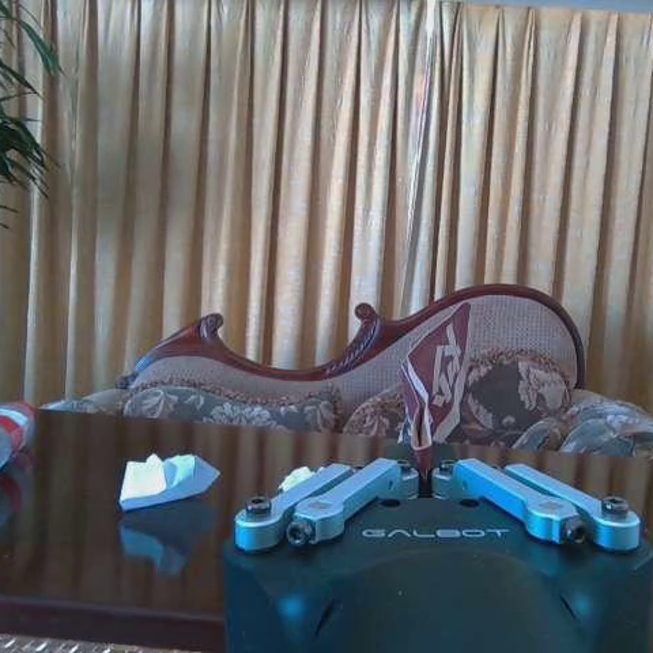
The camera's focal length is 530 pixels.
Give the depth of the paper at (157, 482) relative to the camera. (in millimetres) 469 mm
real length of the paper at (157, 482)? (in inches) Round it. 3 in
